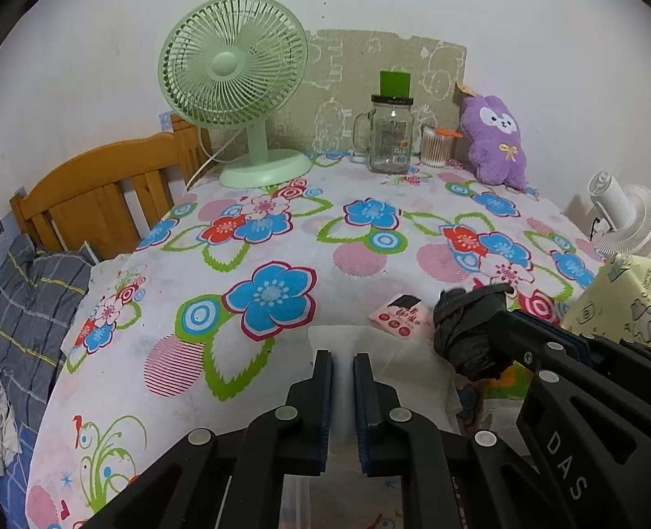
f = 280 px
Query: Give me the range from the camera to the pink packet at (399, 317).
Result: 20.8 cm
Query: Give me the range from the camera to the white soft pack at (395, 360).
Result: 13.5 cm
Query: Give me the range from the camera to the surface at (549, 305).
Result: 21.3 cm
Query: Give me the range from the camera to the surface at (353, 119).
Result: 54.1 cm
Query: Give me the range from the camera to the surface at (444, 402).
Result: 13.0 cm
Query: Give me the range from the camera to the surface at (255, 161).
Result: 47.3 cm
